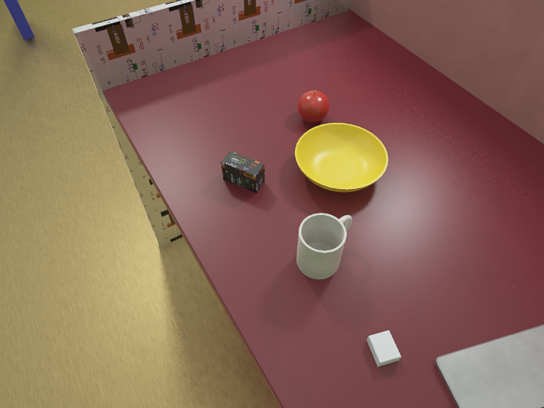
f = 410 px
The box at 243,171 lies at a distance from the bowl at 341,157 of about 21.2 cm.
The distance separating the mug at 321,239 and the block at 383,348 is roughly 20.0 cm.
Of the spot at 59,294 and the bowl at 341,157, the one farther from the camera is the spot at 59,294.
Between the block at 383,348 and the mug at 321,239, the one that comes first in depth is the block.
